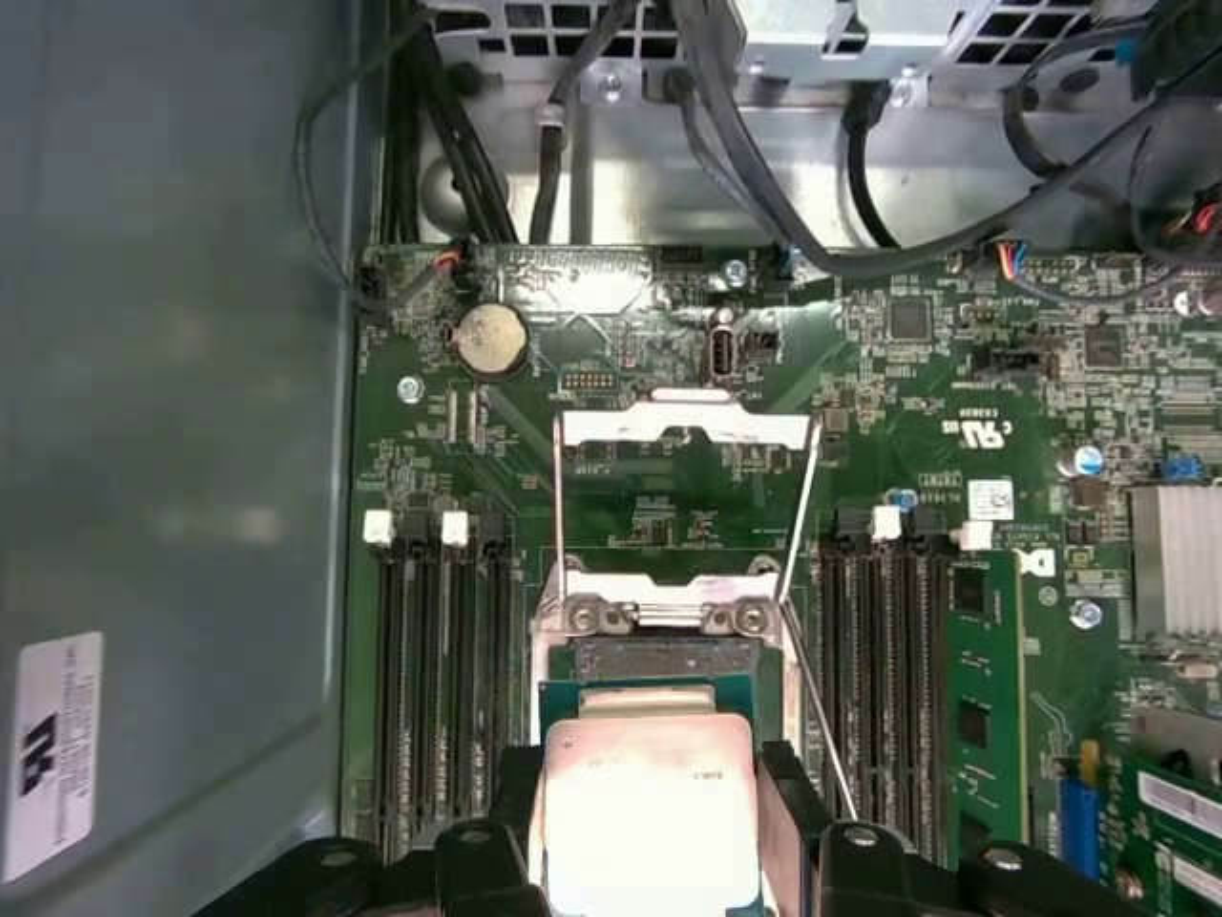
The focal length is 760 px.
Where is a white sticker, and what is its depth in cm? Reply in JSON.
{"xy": [50, 757], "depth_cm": 10.3}
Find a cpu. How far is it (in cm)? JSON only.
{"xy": [638, 801], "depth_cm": 14.8}
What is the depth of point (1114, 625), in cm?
21.5
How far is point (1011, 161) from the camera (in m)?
0.242
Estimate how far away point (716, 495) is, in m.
0.218
